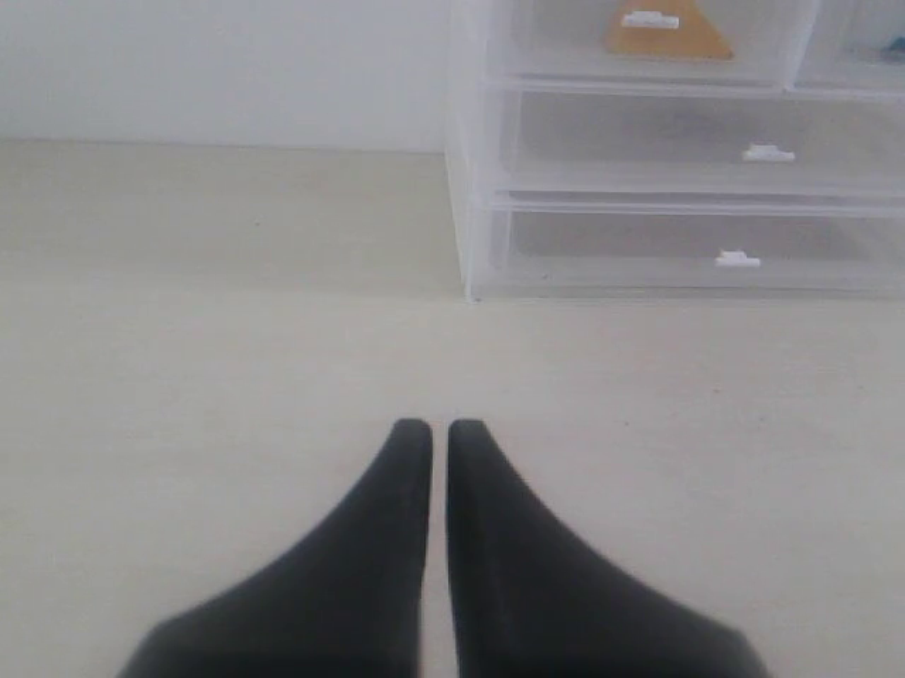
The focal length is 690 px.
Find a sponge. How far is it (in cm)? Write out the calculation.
Location: (668, 33)
Edges: (611, 30), (717, 30)
Size in pixels = 717 - 611 = 106 px
Actual size ~ 5.8 cm
Depth = focal length * actual size / size in pixels = 690 * 5.8 / 106 = 37.8 cm
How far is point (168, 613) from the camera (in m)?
0.285
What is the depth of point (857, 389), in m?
0.419
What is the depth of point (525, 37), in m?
0.380
